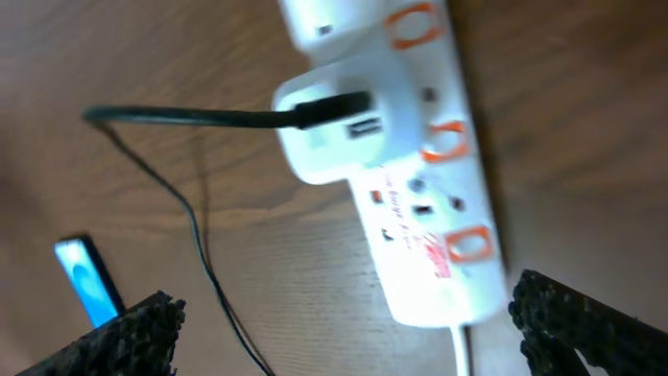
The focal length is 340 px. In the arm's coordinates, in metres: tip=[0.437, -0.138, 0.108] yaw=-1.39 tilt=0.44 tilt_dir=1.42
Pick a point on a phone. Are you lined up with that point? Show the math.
Phone: at (77, 255)
Where the gripper would land: (402, 209)
Offset right in the image ≈ -0.364 m
Offset up in the image ≈ -0.124 m
Image right, in the arm's axes = (cos(yaw), sin(yaw)) = (cos(-1.39), sin(-1.39)) = (0.180, -0.984)
Image up, in the arm's axes = (-sin(yaw), cos(yaw)) = (0.984, 0.180)
Move = offset right × image right + offset up × image up = -0.364 × (0.180, -0.984) + (-0.124) × (0.984, 0.180) = (-0.188, 0.336) m
Target = tip + move = (0.437, -0.138) + (-0.188, 0.336) = (0.249, 0.198) m
Length of the move = √((-0.188)² + 0.336²) = 0.385 m
Lined up (within 0.02 m)? 0.385 ≥ 0.02, so no
